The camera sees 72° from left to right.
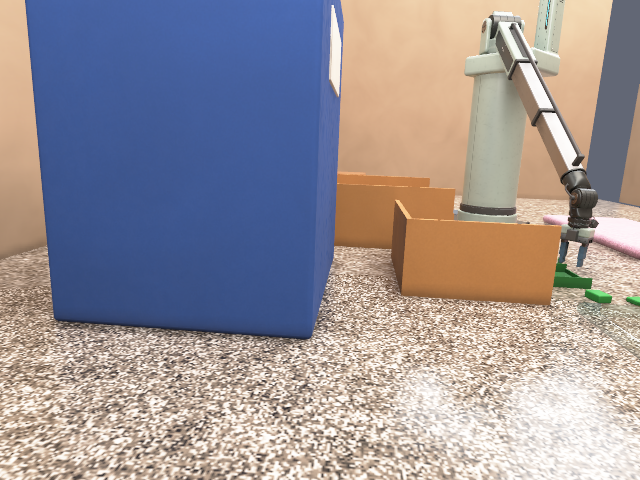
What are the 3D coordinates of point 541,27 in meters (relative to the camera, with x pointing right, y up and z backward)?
(1.031, 0.989, -2.061)

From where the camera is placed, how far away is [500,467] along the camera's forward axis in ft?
1.90

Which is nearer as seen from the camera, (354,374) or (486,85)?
(354,374)

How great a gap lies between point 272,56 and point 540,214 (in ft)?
9.22

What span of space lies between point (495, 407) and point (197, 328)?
601 millimetres

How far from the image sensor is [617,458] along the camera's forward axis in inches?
23.79

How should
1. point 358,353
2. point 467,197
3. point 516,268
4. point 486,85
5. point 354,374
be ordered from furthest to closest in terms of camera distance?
point 467,197, point 486,85, point 516,268, point 358,353, point 354,374

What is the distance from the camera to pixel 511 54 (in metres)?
1.94

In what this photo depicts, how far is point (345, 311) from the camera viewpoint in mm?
1114

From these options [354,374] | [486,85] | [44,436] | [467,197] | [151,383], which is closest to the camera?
[44,436]

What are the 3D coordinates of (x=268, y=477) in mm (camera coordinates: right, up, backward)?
(-64, -293, -546)

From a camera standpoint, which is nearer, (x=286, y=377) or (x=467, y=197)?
(x=286, y=377)

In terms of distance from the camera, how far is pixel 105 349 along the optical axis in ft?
2.84

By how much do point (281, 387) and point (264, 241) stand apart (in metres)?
0.29

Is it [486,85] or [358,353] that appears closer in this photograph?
[358,353]

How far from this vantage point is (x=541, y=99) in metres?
1.75

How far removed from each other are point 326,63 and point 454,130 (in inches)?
139.04

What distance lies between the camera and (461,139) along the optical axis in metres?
4.17

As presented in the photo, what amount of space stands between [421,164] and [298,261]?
3587 mm

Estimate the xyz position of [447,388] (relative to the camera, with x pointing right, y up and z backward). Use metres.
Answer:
(0.221, -0.257, -0.768)

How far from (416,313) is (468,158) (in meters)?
1.41

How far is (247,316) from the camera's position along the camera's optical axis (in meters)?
0.93

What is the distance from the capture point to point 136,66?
2.797 ft
